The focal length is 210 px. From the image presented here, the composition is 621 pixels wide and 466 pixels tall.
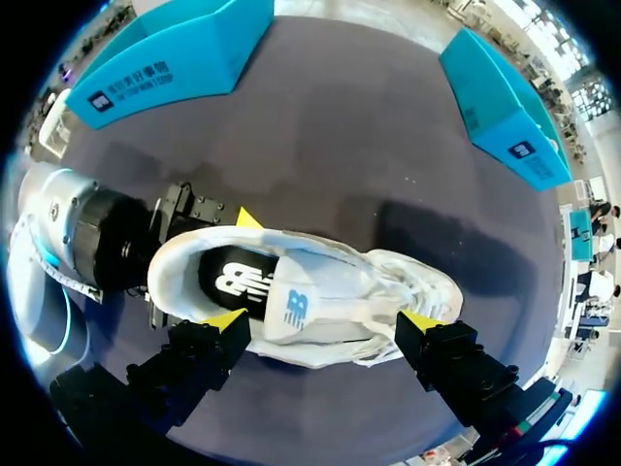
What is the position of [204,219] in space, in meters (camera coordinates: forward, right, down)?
(0.156, -0.105, -0.016)

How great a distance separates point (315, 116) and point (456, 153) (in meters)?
0.23

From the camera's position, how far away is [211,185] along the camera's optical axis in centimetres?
20.4

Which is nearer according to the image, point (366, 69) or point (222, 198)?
point (222, 198)

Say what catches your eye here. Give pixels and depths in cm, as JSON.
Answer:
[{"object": "tongue", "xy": [296, 306], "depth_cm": 11.7}]

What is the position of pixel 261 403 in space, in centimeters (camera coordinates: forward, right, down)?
(18.6, -7.9, 20.7)

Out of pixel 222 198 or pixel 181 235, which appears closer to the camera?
pixel 181 235

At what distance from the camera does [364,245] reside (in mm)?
225

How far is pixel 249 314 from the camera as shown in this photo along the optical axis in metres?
0.16

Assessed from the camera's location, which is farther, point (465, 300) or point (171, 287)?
point (465, 300)

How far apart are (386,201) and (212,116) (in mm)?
256

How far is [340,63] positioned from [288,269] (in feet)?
1.12

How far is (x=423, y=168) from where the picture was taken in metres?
0.25

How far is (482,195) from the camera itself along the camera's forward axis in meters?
0.27

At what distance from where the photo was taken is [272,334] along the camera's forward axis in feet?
0.38

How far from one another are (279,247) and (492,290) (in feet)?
1.15

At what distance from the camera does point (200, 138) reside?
205 millimetres

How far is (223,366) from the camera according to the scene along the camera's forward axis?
70 mm
